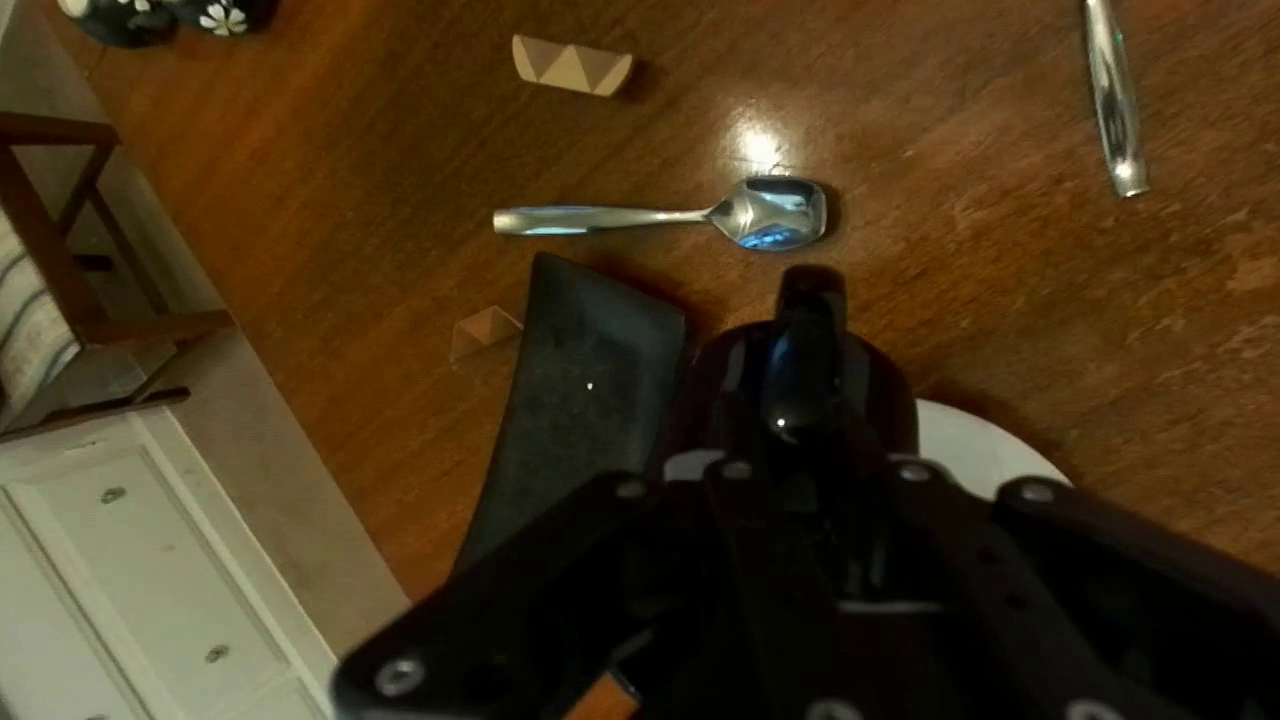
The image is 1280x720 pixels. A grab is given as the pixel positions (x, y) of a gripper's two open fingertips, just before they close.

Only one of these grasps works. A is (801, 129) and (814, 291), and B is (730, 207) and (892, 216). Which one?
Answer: A

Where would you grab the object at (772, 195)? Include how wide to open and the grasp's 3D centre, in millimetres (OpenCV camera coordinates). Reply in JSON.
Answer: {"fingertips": [[766, 269], [768, 155]], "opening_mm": 59, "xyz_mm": [64, -78, 386]}

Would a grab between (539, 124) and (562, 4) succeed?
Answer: Yes

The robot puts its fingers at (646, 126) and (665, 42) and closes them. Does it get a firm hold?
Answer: No

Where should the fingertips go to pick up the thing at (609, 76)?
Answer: [[573, 112], [587, 30]]

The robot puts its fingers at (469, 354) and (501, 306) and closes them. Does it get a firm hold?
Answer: No

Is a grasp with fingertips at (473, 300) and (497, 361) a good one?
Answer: Yes

